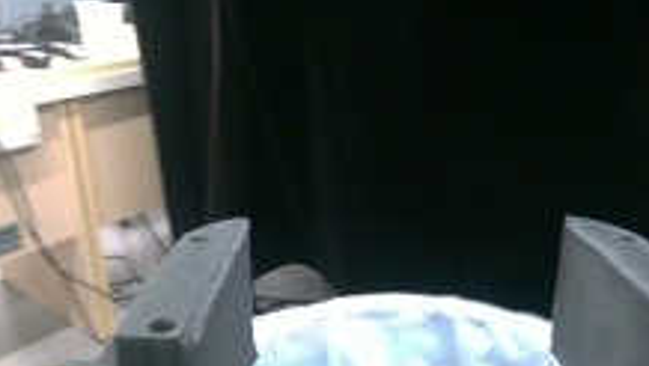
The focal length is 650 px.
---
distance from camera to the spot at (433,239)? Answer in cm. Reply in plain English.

The spot at (433,239) lies at roughly 135 cm from the camera.

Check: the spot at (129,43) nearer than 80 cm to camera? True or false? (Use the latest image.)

False

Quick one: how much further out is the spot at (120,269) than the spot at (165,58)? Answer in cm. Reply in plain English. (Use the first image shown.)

The spot at (120,269) is farther from the camera than the spot at (165,58) by 70 cm.

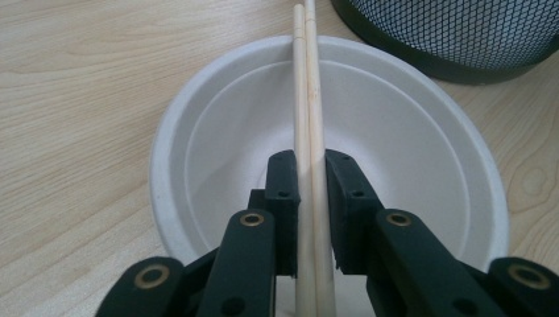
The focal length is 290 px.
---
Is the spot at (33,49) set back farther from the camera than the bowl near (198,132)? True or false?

True

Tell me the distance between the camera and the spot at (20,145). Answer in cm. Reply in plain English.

Seen from the camera, the spot at (20,145) lies at a depth of 14 cm.

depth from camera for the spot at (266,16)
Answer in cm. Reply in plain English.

The depth of the spot at (266,16) is 22 cm.

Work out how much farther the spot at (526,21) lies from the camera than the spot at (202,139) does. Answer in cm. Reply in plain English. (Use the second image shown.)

The extra depth of the spot at (526,21) over the spot at (202,139) is 5 cm.

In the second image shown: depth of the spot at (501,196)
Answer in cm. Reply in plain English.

The photo places the spot at (501,196) at a depth of 11 cm.

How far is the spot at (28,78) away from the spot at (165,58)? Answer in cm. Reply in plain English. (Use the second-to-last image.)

Measured point to point, the spot at (28,78) and the spot at (165,58) are 32 cm apart.

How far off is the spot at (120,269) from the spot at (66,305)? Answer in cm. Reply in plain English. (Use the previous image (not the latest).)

The spot at (66,305) and the spot at (120,269) sit about 29 cm from each other.

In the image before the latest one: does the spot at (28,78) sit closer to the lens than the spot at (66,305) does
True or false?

True

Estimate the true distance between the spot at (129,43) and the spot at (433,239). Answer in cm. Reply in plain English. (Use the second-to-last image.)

Going straight from the spot at (129,43) to the spot at (433,239) covers 100 cm.

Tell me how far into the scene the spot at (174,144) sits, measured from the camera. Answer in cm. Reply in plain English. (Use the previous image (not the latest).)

Along the camera's viewing axis, the spot at (174,144) is 146 cm out.

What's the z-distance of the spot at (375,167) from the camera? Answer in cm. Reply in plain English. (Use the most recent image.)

Relative to the camera, the spot at (375,167) sits at a depth of 16 cm.

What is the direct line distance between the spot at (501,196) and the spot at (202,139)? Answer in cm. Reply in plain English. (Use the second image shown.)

Measured point to point, the spot at (501,196) and the spot at (202,139) are 12 cm apart.

